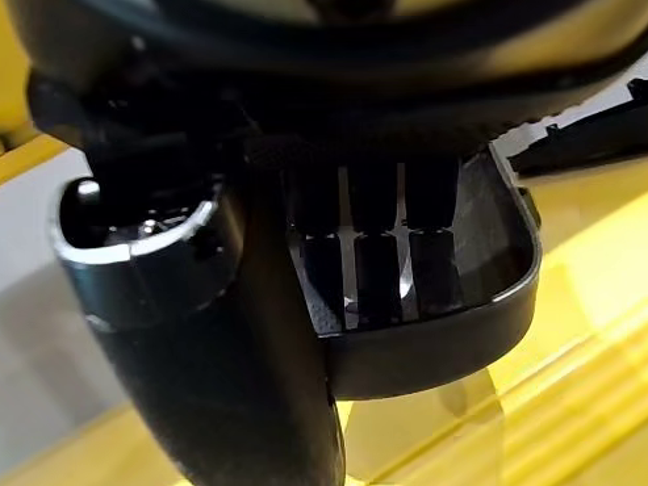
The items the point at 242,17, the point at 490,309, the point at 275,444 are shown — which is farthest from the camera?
the point at 490,309

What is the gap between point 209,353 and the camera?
5.9 centimetres

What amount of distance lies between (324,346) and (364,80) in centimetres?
5.2

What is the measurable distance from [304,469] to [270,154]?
0.058 meters

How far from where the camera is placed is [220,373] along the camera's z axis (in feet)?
0.199

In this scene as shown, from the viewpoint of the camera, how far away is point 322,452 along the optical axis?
74 millimetres

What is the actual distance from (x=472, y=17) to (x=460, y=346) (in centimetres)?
6.6

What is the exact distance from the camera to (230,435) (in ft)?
0.215

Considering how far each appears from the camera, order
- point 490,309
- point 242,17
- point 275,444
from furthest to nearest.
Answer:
point 490,309 → point 275,444 → point 242,17

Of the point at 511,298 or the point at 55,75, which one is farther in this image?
the point at 511,298

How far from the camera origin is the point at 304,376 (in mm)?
70

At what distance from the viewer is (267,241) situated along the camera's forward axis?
0.204ft

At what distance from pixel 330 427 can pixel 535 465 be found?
0.478 ft

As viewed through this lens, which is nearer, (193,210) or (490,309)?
(193,210)

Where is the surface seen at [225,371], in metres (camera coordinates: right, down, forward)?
(-0.015, 0.020, 0.061)

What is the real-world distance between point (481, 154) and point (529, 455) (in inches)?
5.39

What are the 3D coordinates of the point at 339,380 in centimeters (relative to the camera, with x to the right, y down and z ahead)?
(0.3, 3.0, 8.6)

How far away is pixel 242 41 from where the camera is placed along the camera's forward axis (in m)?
0.048

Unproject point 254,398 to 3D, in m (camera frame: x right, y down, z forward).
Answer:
(-0.012, 0.026, 0.064)

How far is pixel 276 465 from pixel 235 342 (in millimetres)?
28

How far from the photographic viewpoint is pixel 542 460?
171 millimetres

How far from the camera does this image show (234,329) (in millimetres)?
59
